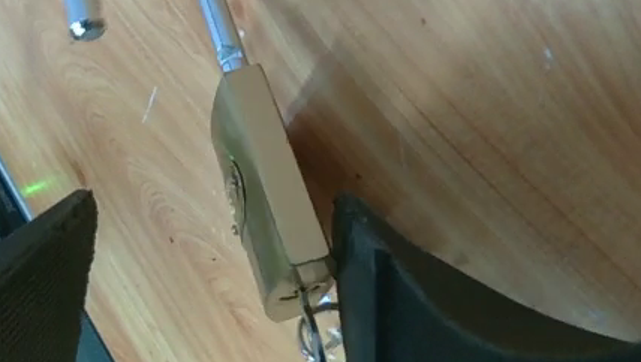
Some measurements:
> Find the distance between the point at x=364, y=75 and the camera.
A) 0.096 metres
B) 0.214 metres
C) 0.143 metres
C
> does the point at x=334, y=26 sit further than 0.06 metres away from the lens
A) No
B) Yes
B
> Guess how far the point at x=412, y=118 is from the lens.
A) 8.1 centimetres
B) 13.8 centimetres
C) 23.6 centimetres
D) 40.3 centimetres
B
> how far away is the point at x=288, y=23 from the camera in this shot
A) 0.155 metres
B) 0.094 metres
A
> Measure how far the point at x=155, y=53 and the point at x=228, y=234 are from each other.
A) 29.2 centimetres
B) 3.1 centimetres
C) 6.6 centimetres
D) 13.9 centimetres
C
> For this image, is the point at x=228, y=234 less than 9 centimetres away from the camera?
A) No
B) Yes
A
